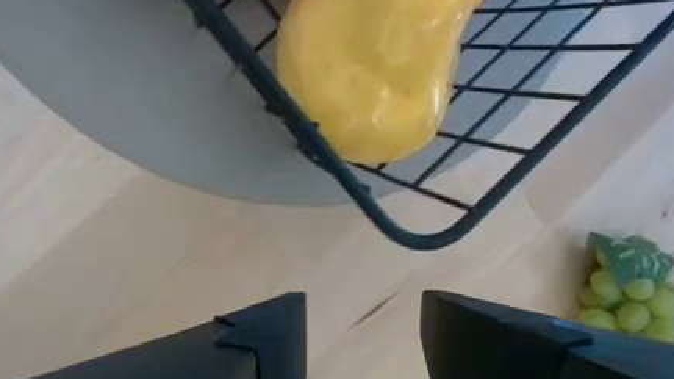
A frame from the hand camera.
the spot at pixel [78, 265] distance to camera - 8.7 inches
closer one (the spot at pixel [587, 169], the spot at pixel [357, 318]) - The spot at pixel [357, 318]
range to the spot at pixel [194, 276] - 9.6 inches
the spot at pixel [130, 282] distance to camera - 9.1 inches
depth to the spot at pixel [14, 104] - 8.1 inches
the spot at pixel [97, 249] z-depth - 8.8 inches
